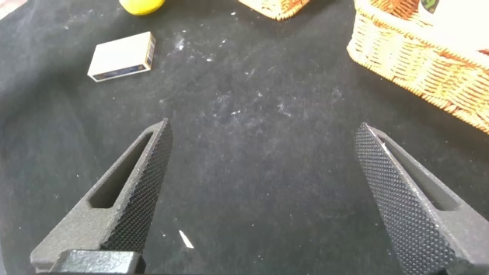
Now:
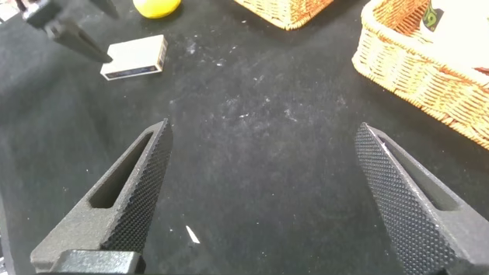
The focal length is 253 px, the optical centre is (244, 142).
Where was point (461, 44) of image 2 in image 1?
[463, 25]
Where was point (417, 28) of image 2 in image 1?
[416, 10]
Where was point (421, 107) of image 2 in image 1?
[422, 95]
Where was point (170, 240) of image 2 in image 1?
[163, 246]
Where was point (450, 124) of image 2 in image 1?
[453, 112]
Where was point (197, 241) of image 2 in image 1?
[191, 246]
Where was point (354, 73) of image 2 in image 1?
[350, 62]
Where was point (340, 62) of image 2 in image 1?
[334, 51]
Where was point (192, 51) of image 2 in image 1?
[181, 47]
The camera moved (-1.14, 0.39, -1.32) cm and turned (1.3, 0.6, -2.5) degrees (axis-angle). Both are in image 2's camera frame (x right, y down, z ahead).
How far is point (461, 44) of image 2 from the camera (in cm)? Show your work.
In image 1: (463, 25)
Lens distortion: small
Corrected for the turn = (463, 25) rotated by (-1.3, -0.6, 2.5) degrees = (461, 42)
Parallax in y = 42 - 44 = -2 px, too small to triangulate
Estimated depth ≈ 26.4 cm
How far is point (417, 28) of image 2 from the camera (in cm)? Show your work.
In image 1: (416, 10)
Lens distortion: small
Corrected for the turn = (416, 10) rotated by (-1.3, -0.6, 2.5) degrees = (416, 26)
Parallax in y = 26 - 28 = -2 px, too small to triangulate
Estimated depth ≈ 31.4 cm
